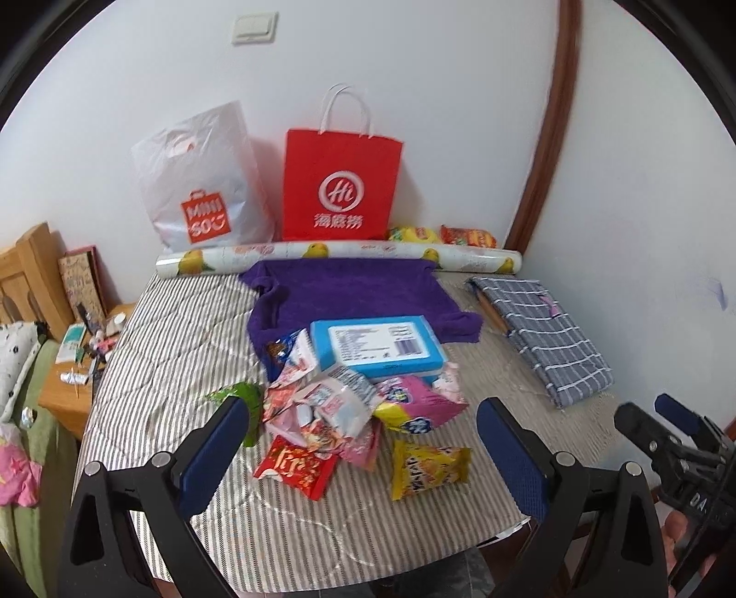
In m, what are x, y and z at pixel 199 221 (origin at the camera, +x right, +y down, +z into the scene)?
(-0.310, -0.186, 0.450)

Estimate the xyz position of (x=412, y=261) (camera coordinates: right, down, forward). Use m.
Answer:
(0.105, -0.122, 0.576)

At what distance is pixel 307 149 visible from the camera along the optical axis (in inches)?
17.30

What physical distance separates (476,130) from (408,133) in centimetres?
19.1

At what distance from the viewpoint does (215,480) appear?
0.074 metres

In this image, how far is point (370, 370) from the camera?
12.36 inches

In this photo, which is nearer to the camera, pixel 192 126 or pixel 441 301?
pixel 192 126

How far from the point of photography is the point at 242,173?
417 mm

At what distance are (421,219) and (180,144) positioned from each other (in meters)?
0.599

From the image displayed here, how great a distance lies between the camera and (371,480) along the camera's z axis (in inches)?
10.32

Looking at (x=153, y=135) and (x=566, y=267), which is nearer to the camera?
(x=153, y=135)

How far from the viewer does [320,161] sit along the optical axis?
1.515 feet

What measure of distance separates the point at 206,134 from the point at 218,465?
473 millimetres

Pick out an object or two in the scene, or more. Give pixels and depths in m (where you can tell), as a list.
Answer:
- red bag [341,183]: 0.499 m
- white wall [414,69]

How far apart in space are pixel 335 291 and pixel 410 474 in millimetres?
345

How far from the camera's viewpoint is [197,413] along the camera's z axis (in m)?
0.284

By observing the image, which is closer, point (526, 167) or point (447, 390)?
point (447, 390)

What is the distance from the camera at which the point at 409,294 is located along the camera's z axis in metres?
0.533
